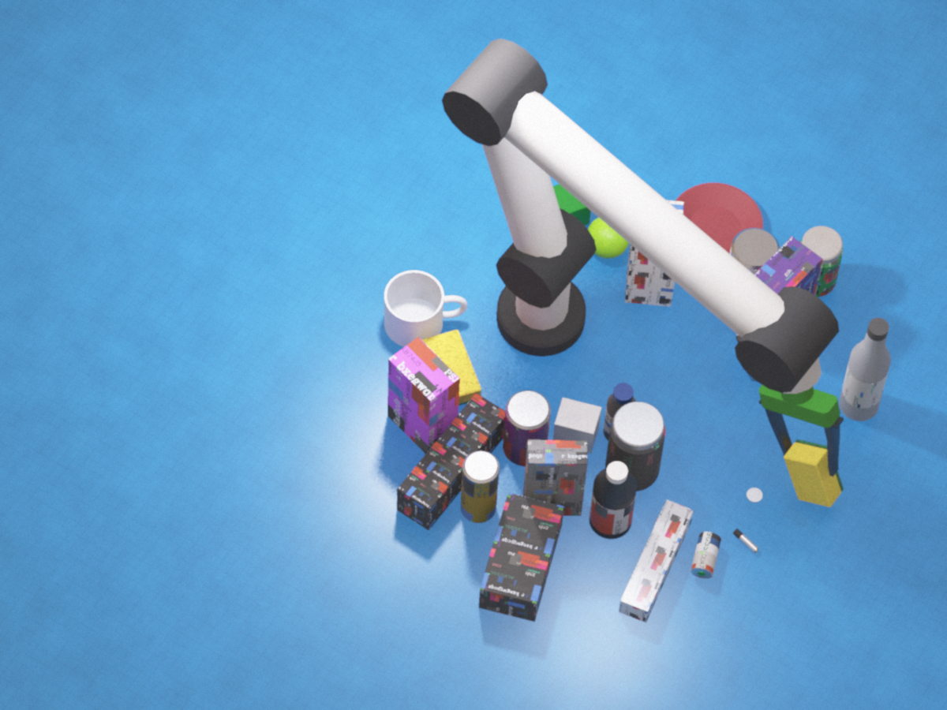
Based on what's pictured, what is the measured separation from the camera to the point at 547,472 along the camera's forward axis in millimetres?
5088

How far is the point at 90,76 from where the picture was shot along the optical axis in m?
5.570

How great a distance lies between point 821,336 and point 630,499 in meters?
0.378

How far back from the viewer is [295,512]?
519.6 centimetres

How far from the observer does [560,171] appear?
493.6 cm

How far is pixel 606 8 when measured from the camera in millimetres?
5665

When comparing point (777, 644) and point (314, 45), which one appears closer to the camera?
point (777, 644)

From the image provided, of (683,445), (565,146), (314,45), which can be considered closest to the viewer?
(565,146)

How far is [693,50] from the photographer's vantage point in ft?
18.470

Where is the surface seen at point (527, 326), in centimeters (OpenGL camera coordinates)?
(8.2, 4.2, -532.5)

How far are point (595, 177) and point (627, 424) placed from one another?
404 mm

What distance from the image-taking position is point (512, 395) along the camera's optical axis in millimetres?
5169

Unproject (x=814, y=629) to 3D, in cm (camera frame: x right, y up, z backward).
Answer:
(49.6, -39.9, -512.6)

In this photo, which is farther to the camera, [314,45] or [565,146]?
[314,45]

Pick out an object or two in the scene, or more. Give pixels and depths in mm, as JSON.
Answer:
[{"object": "coin", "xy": [754, 495], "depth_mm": 5230}, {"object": "bottle", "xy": [612, 501], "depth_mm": 5092}]

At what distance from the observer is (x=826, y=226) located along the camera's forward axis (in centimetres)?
534.1

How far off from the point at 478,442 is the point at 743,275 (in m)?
0.498

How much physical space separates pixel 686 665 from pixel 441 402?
1.707 ft
